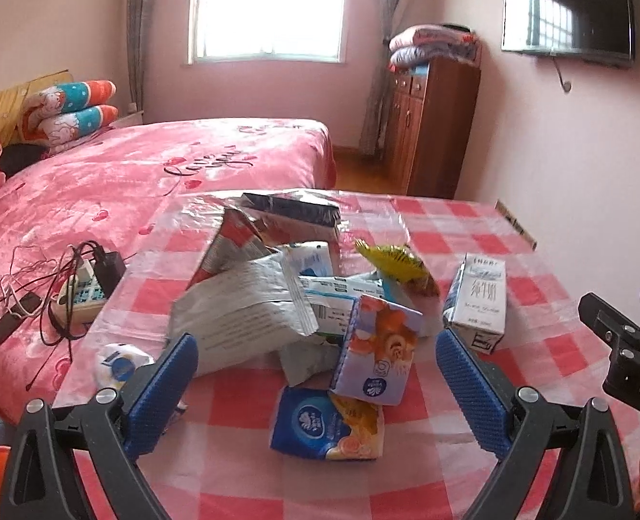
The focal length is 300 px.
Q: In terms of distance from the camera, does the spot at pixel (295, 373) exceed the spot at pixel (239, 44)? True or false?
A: False.
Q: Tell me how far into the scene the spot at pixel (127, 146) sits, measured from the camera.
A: About 1137 millimetres.
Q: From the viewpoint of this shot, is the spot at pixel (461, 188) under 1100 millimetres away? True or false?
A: False.
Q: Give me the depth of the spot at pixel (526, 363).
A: About 235 millimetres.
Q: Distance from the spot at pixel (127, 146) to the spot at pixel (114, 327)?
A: About 1310 millimetres.
